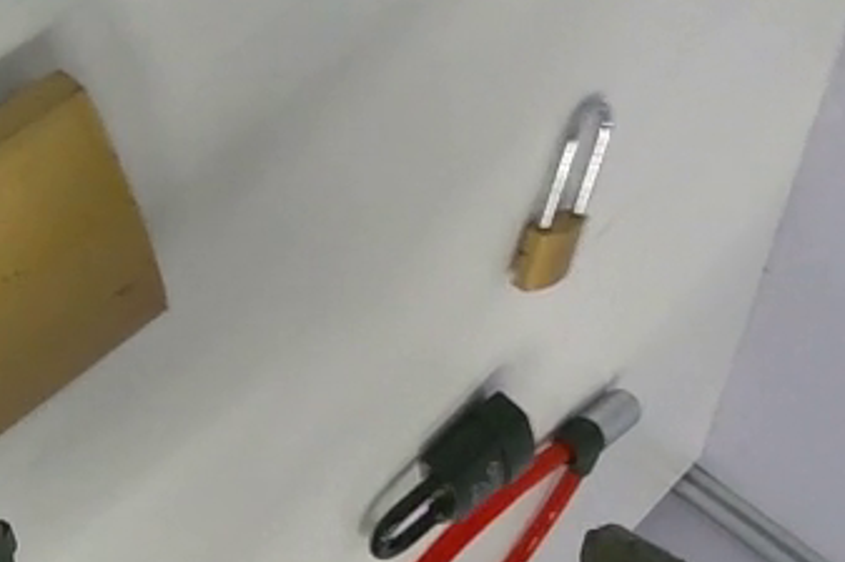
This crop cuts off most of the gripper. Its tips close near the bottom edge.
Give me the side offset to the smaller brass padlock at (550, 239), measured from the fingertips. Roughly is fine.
9cm right
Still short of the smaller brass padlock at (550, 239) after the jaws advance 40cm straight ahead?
no
